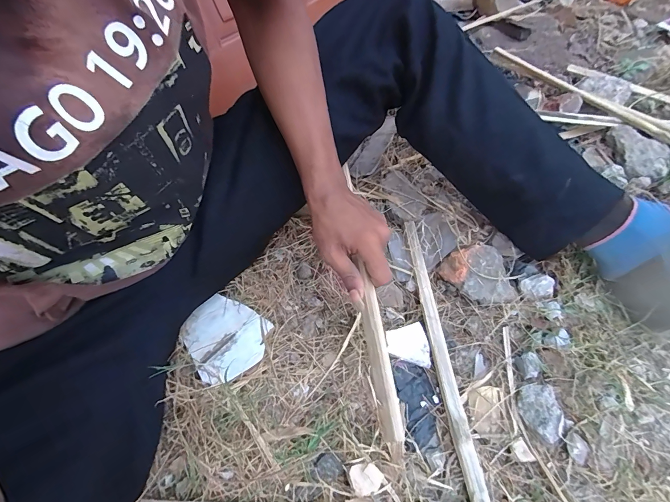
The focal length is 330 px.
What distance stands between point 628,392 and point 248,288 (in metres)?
0.461

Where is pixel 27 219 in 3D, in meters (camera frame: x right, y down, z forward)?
(-0.176, -0.018, 0.191)

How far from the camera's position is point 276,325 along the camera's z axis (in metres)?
0.418

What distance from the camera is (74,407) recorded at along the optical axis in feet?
0.859

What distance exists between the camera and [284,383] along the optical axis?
38.1cm

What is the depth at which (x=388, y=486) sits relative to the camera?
32.2cm

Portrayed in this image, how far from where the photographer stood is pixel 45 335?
272 millimetres

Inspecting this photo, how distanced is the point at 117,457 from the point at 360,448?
0.713ft

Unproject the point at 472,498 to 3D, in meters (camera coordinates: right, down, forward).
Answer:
(0.127, 0.231, 0.310)

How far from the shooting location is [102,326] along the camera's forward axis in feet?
0.979

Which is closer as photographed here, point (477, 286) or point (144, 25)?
point (144, 25)

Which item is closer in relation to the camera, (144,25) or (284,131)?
(144,25)

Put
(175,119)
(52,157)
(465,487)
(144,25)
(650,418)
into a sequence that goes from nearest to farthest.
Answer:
(52,157) < (144,25) < (175,119) < (465,487) < (650,418)

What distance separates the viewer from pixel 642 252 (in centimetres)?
38.5

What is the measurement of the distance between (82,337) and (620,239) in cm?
56.9

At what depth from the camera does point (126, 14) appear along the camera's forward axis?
0.611ft

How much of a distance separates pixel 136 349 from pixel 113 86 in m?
0.232

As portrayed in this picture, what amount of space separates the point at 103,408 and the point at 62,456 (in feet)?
0.131

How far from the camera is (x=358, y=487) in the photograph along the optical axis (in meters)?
0.316

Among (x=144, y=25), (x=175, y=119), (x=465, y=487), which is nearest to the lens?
(x=144, y=25)

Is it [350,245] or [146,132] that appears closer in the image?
[146,132]

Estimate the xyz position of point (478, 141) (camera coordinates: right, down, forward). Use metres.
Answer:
(0.171, -0.131, 0.398)

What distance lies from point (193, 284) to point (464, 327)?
329 millimetres
